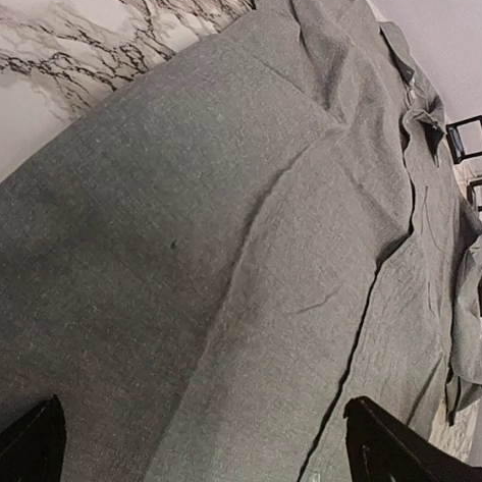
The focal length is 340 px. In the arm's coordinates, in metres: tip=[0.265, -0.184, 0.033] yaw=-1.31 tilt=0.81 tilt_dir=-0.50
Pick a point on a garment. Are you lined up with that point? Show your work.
Garment: at (222, 262)
Spot straight below the gripper: (160, 400)
Offset right in the image ≈ 0.030 m
Offset up in the image ≈ 0.051 m
Image right, in the arm's axes = (cos(yaw), sin(yaw)) = (cos(-1.31), sin(-1.31)) = (0.258, -0.966)
Image up, in the arm's axes = (-sin(yaw), cos(yaw)) = (0.966, 0.258)
Move = offset right × image right + offset up × image up = 0.030 × (0.258, -0.966) + 0.051 × (0.966, 0.258) = (0.057, -0.016) m
New position = tip + move = (0.265, -0.184) + (0.057, -0.016) = (0.322, -0.200) m
Length of the move = √(0.057² + (-0.016)²) = 0.059 m
Lined up (within 0.02 m)? 0.059 ≥ 0.02, so no
